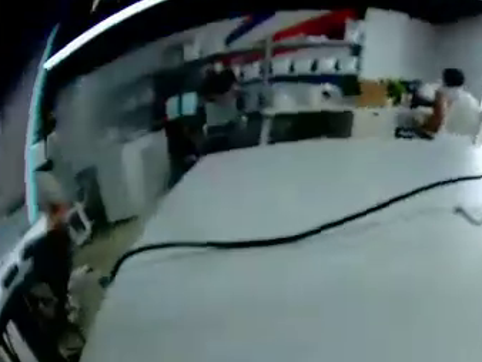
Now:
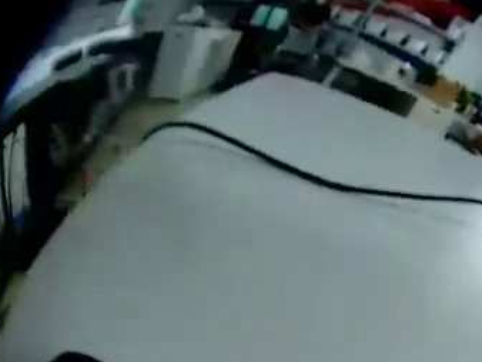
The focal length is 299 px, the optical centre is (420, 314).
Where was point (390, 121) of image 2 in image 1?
[333, 147]
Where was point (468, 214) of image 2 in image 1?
[427, 202]
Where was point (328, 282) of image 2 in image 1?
[315, 331]
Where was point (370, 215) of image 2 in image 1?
[335, 249]
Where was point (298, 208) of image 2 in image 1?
[267, 275]
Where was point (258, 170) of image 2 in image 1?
[220, 256]
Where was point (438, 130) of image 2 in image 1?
[381, 132]
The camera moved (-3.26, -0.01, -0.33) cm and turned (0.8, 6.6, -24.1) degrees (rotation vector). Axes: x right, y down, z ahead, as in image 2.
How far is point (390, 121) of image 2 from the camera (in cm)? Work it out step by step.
In image 1: (333, 147)
Lens distortion: too large to triangulate
Depth ~ 62.9 cm
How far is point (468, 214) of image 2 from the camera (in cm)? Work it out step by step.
In image 1: (427, 202)
Lens distortion: too large to triangulate
Depth ~ 42.9 cm
